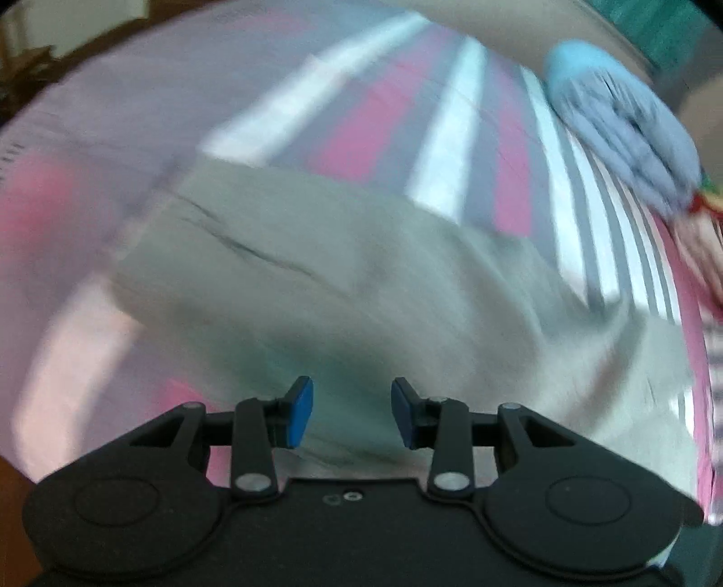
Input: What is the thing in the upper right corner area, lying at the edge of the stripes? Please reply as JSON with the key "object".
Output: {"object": "rolled or folded light blue padded fabric"}
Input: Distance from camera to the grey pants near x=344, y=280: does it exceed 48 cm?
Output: No.
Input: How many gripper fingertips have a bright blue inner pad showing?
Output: Two of the gripper's fingertips show a blue pad.
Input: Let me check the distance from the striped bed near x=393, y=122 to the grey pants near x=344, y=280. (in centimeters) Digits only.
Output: 25.9
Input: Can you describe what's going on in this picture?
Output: A black robotic gripper is held above a surface covered with striped fabric in white, pink and purplish grey. A greyish-green garment is spread out across it, and a puffy blue bundle sits farther back. Parts of the image are a little blurry.
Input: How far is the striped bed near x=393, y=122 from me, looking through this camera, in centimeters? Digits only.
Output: 37.6
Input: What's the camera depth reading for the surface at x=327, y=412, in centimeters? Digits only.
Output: 20.4
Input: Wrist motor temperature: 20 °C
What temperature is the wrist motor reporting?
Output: The wrist motor is reporting 20 °C.
